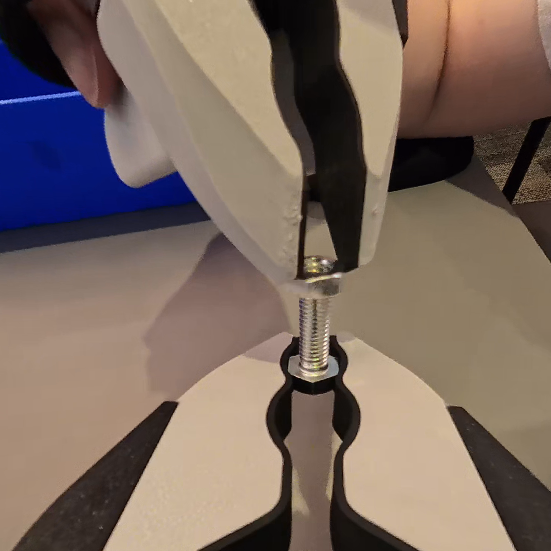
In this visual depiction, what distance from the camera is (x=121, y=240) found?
1.192 ft

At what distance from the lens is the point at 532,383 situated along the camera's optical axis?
0.25 m

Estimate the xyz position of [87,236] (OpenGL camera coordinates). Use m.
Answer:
(-0.149, 0.024, -0.369)

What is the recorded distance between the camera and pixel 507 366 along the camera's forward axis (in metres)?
0.26

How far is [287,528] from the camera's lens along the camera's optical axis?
6.6 centimetres

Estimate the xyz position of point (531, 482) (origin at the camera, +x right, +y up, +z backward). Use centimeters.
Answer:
(4.8, -3.9, -6.6)

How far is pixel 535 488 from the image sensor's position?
0.212ft

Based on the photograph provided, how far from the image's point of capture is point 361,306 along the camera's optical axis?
299 mm

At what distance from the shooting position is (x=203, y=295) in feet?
1.05

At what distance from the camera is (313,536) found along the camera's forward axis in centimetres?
20.2

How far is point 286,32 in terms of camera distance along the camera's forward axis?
0.12 meters
